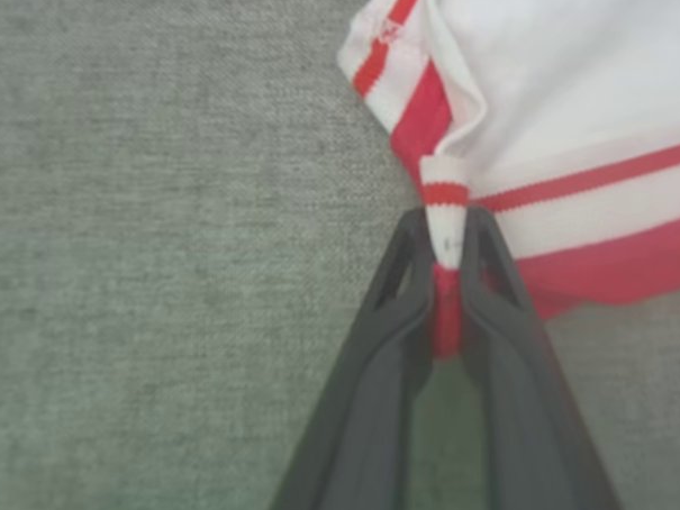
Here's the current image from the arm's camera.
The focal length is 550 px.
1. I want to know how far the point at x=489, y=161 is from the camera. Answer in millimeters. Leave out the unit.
101
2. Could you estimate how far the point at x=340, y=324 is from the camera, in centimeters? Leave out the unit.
10.6
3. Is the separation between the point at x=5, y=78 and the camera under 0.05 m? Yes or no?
no
